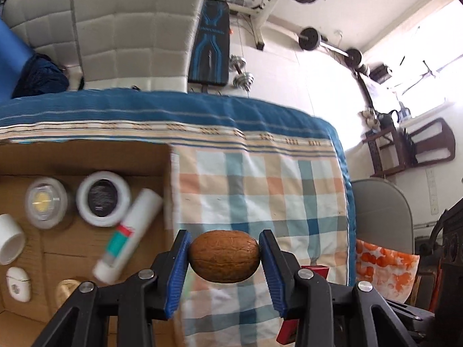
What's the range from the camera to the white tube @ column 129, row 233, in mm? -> It's roughly 222 mm from the lens.
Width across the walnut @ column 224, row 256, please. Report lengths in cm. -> It's about 4.3 cm across.
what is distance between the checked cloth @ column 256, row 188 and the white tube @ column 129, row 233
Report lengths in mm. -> 201 mm or so.
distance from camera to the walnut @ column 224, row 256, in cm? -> The depth is 11.1 cm.
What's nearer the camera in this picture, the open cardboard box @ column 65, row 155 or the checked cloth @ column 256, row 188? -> The open cardboard box is closest.
